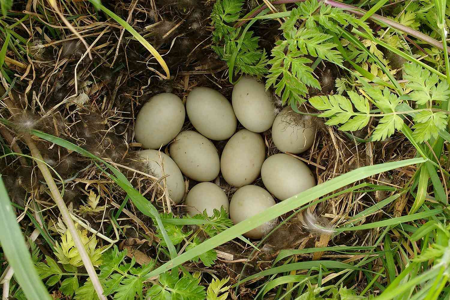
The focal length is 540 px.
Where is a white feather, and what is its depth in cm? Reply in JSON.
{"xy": [316, 224], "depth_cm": 51.4}
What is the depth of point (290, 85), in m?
0.453
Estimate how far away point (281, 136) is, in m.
0.558
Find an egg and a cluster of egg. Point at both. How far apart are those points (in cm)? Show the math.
Egg: pixel (242, 158), depth ≈ 57.7 cm
Cluster of egg: pixel (233, 153), depth ≈ 58.1 cm
Gap in the image plane ≈ 1.1 cm
Depth gap = 58.1 - 57.7 = 0.4 cm
Total distance = √(gap in the image plane² + depth gap²) = √(1.1² + 0.4²) = 1.2 cm
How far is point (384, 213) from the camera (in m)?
0.514
